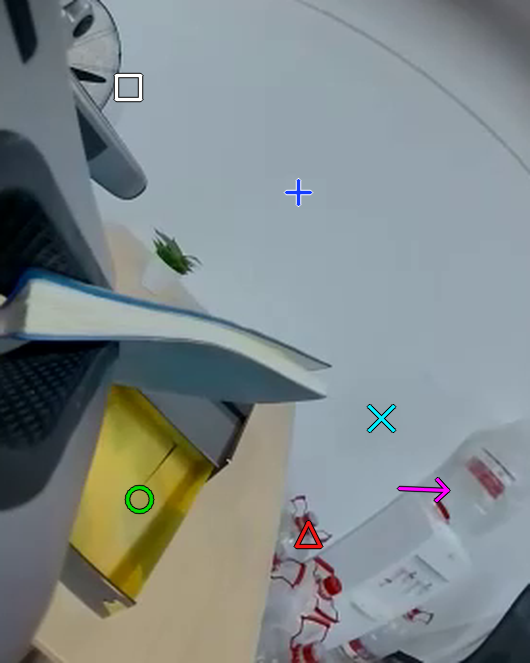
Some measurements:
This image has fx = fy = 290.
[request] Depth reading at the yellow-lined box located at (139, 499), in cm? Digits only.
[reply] 27.5
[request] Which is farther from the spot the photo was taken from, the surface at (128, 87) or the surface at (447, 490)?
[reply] surface at (128, 87)
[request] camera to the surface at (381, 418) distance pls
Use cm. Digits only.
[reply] 103.7
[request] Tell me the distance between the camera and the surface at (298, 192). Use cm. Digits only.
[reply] 101.1
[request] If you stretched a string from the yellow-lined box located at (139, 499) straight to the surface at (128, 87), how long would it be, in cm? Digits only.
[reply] 164.0
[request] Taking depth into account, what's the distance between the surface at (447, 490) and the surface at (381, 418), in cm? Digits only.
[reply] 38.5
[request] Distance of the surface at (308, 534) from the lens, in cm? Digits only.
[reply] 93.0
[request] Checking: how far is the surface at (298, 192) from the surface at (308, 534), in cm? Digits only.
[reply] 125.6
